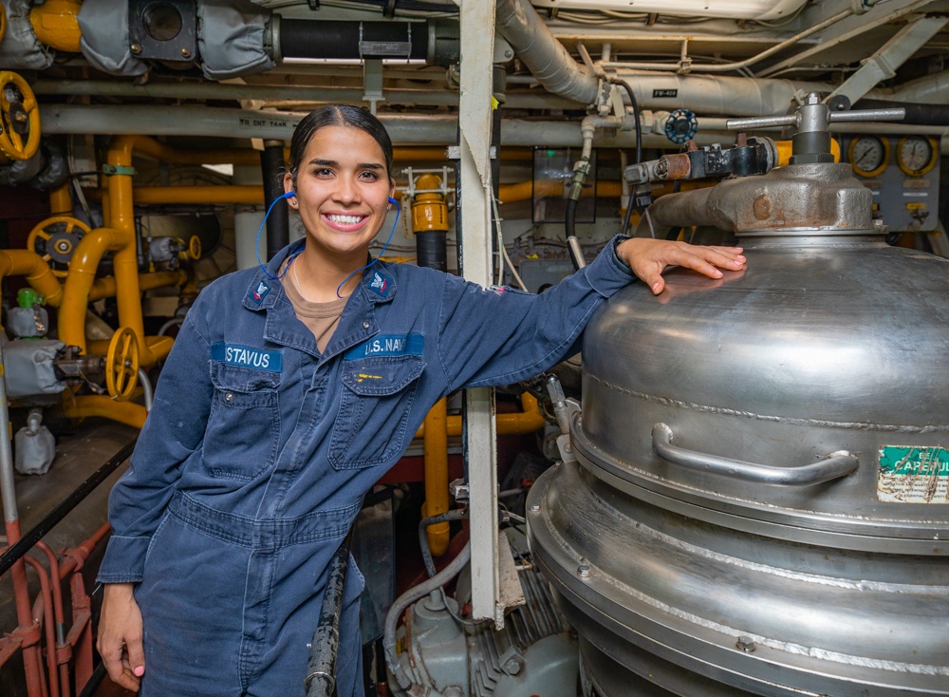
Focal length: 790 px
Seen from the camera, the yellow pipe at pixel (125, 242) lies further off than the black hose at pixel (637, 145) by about 0.33 meters.
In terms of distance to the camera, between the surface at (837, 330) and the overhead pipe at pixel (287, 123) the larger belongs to the overhead pipe at pixel (287, 123).
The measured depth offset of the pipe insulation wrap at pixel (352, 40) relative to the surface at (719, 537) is 0.56 meters.
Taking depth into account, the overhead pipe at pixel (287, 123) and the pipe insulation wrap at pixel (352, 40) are 0.39 meters apart.
